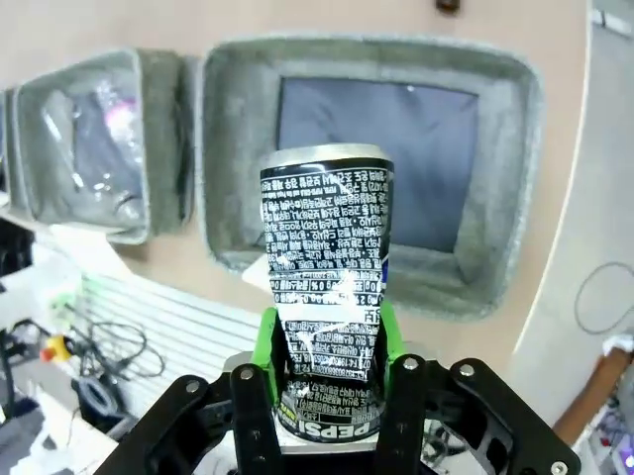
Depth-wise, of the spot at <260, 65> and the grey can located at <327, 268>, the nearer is the grey can located at <327, 268>.
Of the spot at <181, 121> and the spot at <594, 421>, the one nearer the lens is the spot at <181, 121>.
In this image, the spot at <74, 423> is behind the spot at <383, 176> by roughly 67 centimetres.
